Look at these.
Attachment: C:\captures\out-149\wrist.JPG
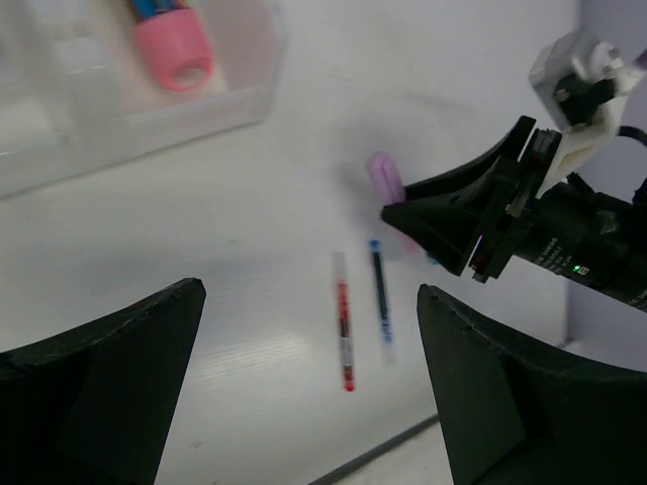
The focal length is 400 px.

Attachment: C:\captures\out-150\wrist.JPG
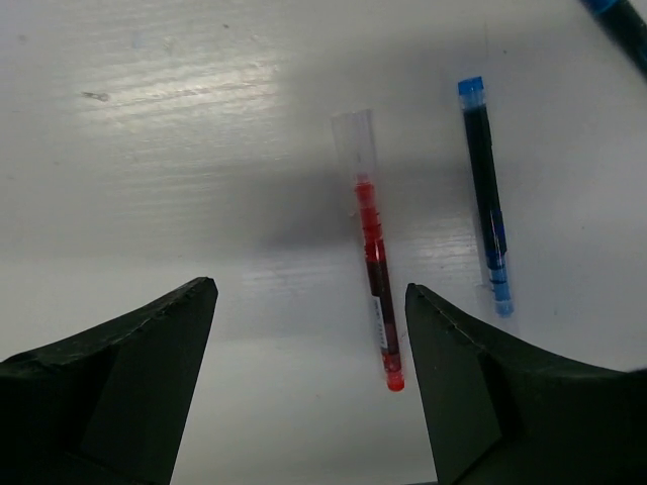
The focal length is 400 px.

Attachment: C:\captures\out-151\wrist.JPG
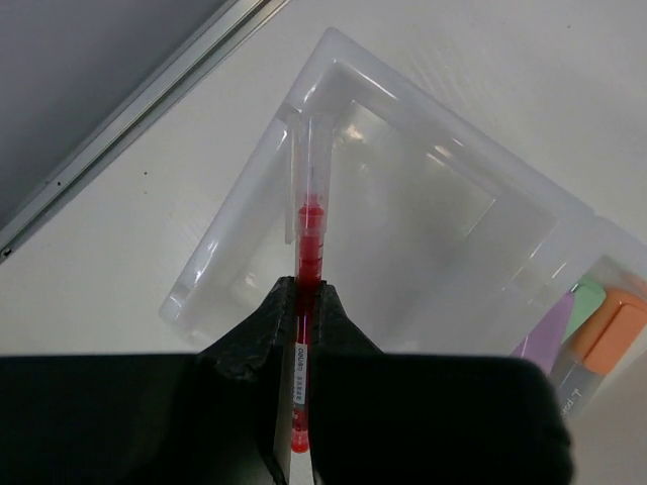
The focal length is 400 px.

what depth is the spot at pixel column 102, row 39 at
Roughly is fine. Looks like 22 cm.
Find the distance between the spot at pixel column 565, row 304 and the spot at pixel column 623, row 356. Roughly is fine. ~7 cm
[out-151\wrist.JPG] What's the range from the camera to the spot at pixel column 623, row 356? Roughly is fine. Its depth is about 23 cm.
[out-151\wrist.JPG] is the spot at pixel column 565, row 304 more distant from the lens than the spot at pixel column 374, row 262 no
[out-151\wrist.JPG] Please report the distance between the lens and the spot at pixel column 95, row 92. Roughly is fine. Looks like 24 cm.
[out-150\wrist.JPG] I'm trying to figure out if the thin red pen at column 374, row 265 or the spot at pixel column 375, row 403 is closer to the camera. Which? The nearer one is the thin red pen at column 374, row 265.
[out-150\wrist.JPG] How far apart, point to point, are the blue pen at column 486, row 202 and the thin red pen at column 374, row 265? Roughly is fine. Roughly 6 cm.
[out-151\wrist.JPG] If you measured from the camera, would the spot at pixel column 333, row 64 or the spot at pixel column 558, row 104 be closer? The spot at pixel column 333, row 64 is the nearer one.
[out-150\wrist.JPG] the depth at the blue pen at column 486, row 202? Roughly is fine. 17 cm, roughly.
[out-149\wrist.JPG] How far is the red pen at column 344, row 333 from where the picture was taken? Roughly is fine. Maybe 39 cm.
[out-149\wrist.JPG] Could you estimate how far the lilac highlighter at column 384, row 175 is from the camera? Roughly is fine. The depth is 32 cm.
